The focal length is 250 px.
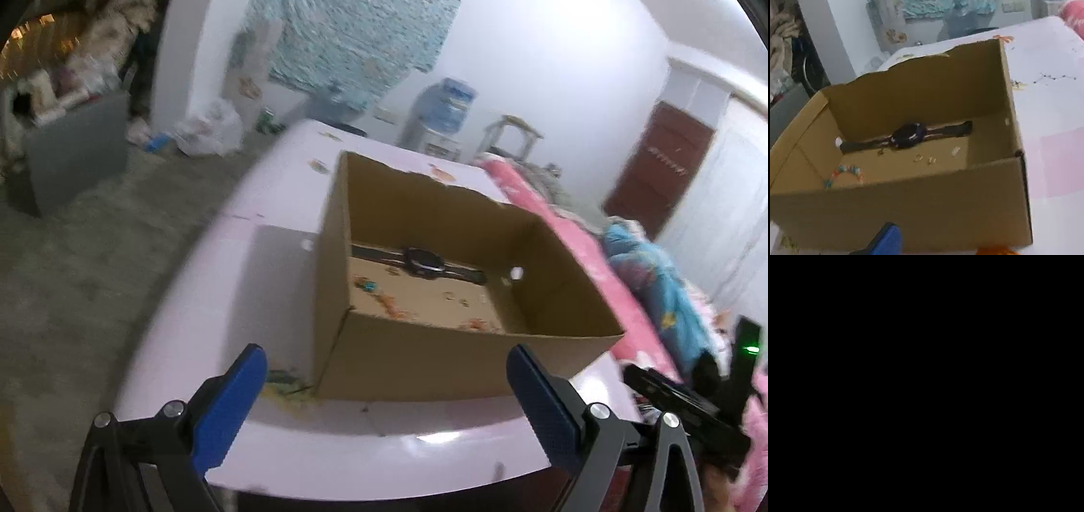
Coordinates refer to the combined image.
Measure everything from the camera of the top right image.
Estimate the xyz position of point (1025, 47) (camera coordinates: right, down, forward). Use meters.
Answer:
(0.211, -0.187, 0.522)

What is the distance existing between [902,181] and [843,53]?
6.024 feet

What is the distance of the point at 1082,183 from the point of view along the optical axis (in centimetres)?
20.6

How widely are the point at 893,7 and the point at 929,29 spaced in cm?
37.0

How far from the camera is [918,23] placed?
203.7 centimetres

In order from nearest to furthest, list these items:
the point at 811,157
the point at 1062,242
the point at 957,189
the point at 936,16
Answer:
the point at 957,189, the point at 1062,242, the point at 811,157, the point at 936,16

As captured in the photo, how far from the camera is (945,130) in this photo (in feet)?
1.158

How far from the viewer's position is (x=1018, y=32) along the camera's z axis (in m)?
0.635

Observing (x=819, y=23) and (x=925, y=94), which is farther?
(x=819, y=23)

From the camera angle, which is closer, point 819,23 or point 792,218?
point 792,218

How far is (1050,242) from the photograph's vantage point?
0.587 ft

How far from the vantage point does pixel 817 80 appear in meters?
2.143

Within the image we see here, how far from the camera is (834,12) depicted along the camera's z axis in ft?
5.292

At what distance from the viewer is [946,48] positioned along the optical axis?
0.709 m

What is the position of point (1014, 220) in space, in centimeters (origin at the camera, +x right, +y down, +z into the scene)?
(6.0, 6.6, 16.3)

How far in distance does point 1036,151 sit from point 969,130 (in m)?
0.099

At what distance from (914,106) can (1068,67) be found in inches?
10.71
